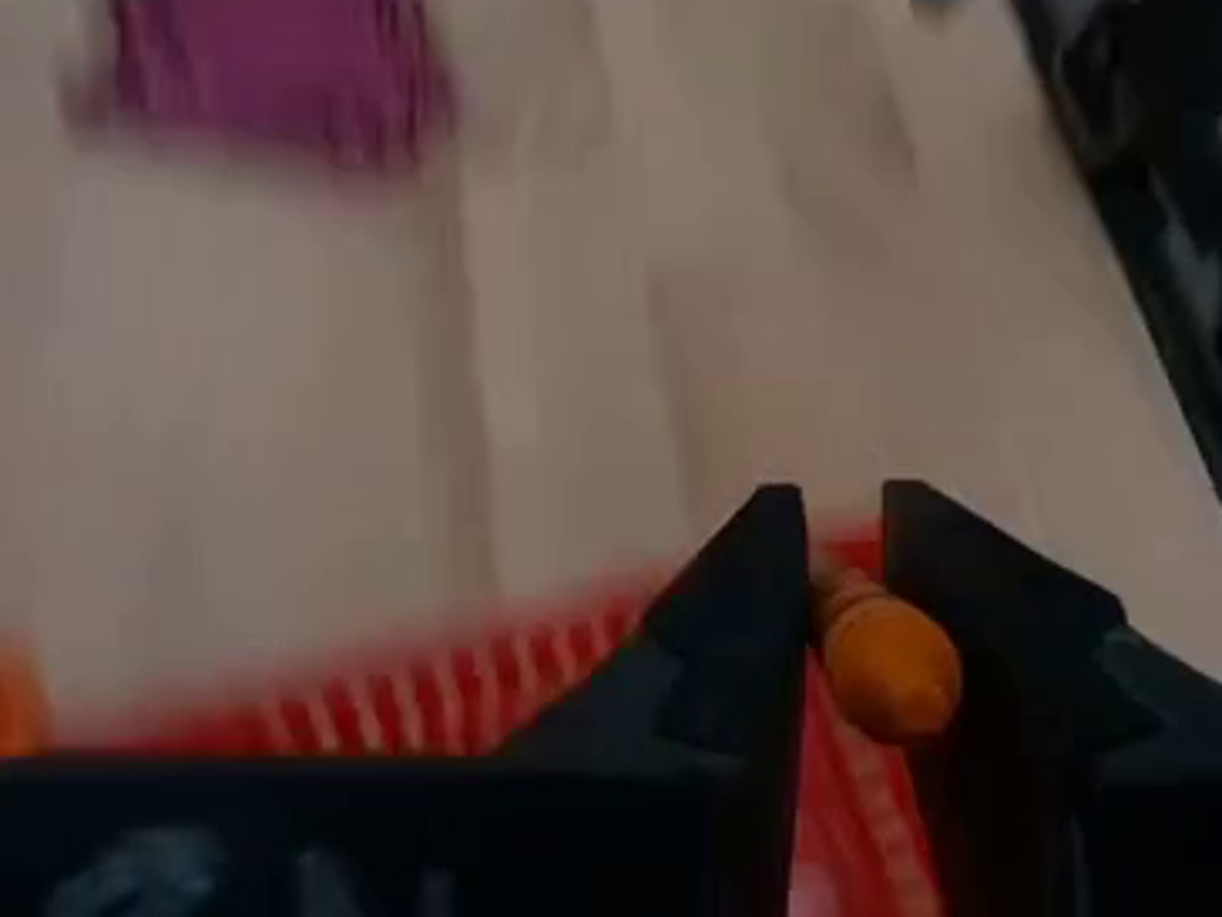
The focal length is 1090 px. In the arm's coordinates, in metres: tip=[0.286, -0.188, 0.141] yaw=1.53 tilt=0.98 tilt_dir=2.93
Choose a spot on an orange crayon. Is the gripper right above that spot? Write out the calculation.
Orange crayon: at (877, 656)
Spot straight below the gripper: (634, 829)
Error right in the image: about -0.008 m (measured parallel to the ground, though from here the point appears right of the landing spot)
Error up in the image: about -0.021 m (measured parallel to the ground, though from here the point appears above the landing spot)
Image right, in the arm's axes = (cos(yaw), sin(yaw)) = (cos(1.53), sin(1.53)) = (0.041, 0.999)
Image up, in the arm's axes = (-sin(yaw), cos(yaw)) = (-0.999, 0.041)
Move = error right * image right + error up * image up = -0.008 * (0.041, 0.999) + (-0.021) * (-0.999, 0.041) = (0.021, -0.009) m
Target = tip + move = (0.286, -0.188) + (0.021, -0.009) = (0.307, -0.197) m
Length of the move = sqrt(0.021^2 + (-0.009)^2) = 0.023 m
Lined up (within 0.02 m)? 0.023 >= 0.02, so no
